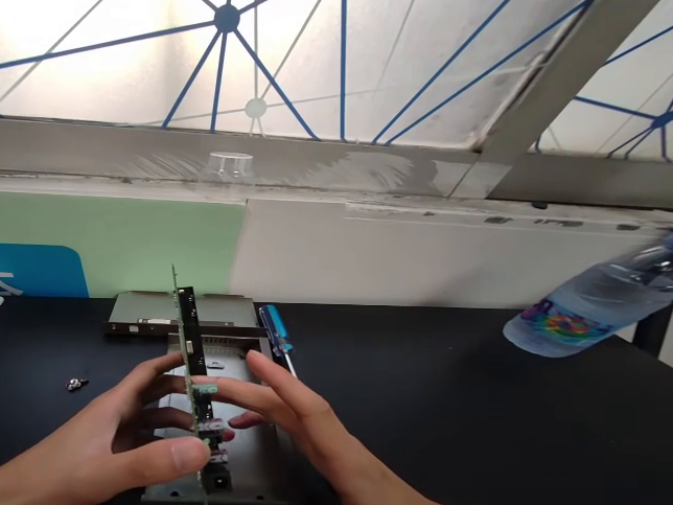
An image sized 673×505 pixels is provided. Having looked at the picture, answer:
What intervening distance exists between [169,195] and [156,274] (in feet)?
0.44

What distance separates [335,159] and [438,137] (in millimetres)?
120

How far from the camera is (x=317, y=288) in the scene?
471 millimetres

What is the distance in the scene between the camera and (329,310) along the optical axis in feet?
1.75

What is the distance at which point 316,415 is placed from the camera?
0.16 meters

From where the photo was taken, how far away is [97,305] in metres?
0.35

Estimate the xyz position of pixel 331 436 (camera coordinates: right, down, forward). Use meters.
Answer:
(0.001, 0.116, 0.157)

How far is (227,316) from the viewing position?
37.8 cm

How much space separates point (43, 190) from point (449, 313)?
1.936 ft

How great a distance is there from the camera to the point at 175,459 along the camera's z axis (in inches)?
4.29

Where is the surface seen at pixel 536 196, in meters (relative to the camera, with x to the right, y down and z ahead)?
(0.251, -0.095, 0.634)

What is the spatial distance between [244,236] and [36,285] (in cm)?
27.4

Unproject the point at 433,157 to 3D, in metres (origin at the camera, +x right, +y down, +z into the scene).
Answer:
(0.098, -0.143, 0.490)

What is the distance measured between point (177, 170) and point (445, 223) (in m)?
0.32

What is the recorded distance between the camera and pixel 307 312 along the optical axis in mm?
523

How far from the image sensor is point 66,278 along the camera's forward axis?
31.7 cm

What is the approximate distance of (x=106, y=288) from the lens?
1.142 feet

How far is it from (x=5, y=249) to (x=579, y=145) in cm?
75.1
